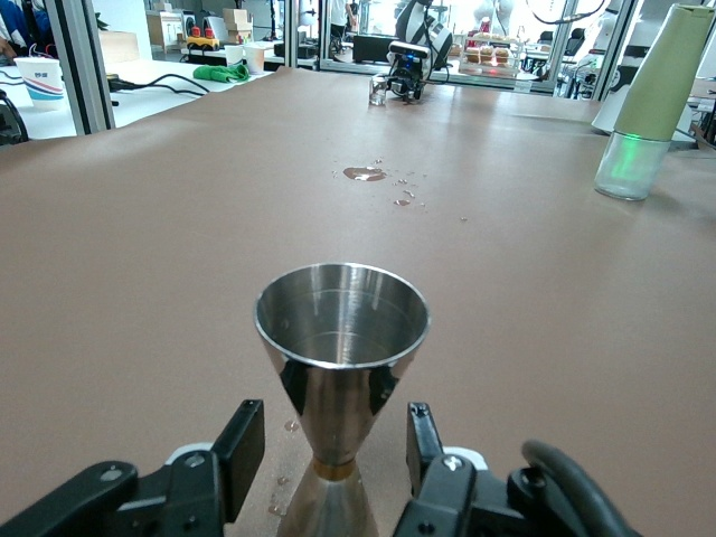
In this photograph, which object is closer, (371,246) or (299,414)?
(299,414)

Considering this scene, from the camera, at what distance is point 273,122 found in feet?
2.771

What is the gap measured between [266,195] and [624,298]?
1.243 feet

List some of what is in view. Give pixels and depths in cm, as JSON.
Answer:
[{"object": "shiny steel jigger", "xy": [341, 370], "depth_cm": 9.8}]

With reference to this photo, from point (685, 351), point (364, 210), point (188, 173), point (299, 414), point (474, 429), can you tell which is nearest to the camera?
point (299, 414)

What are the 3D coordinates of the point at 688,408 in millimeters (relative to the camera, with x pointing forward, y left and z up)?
(258, -196, -81)

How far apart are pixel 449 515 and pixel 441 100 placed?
134.9 centimetres

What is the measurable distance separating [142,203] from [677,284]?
1.744ft

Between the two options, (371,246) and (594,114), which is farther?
(594,114)

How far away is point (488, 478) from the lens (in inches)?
4.57

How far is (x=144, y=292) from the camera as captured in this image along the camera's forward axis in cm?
31.6

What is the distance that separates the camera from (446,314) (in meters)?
0.324

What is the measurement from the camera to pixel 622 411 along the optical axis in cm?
25.2

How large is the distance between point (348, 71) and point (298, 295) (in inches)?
90.73

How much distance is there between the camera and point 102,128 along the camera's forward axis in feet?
2.062

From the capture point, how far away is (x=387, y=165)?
25.73 inches

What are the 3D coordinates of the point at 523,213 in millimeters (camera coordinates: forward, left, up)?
(524, -196, 73)

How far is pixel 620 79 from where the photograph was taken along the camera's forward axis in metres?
0.980
